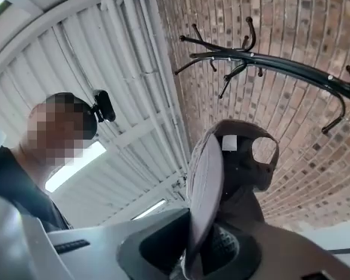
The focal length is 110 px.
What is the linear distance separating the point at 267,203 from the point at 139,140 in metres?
2.26

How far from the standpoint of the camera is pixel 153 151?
2550mm

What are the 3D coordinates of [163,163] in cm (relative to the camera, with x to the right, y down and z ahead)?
(-31.3, 60.7, 295.0)

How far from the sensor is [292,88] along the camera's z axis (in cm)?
38.3

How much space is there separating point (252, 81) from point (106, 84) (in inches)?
65.49

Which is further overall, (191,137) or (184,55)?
(191,137)

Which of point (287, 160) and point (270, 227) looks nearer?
point (270, 227)

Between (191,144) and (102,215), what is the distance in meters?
3.18

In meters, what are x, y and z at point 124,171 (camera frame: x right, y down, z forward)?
(-1.106, 0.669, 2.380)

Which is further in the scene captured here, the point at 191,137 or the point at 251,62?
the point at 191,137

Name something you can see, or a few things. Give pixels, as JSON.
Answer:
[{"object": "brim", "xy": [205, 180]}]

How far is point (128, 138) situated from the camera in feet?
6.38

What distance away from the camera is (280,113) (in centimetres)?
50.6

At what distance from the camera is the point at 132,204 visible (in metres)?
3.11

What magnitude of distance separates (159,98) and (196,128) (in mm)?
659

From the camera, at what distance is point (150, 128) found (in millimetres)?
2075

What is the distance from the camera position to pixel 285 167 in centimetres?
60.2

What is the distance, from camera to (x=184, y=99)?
4.903 feet
